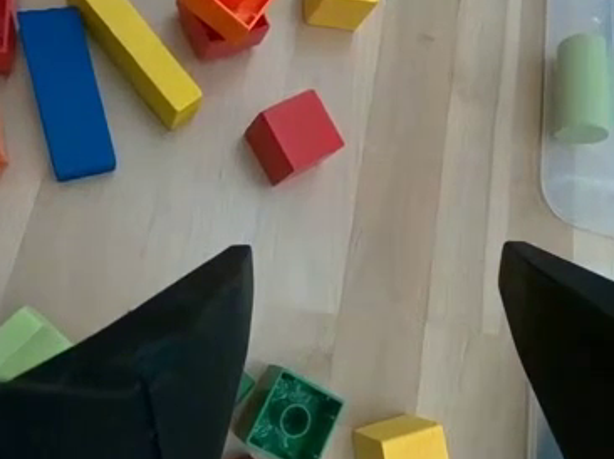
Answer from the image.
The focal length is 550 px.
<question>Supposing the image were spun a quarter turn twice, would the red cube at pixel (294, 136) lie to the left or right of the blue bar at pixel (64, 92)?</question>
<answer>left</answer>
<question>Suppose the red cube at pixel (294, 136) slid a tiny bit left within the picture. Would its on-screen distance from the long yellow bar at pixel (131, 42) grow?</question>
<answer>no</answer>
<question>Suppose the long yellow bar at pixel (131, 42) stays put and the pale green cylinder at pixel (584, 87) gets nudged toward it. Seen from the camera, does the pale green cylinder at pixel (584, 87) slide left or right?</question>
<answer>left</answer>
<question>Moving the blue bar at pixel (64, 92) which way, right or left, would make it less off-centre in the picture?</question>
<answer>right</answer>
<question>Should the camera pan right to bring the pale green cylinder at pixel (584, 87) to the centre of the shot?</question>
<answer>yes</answer>
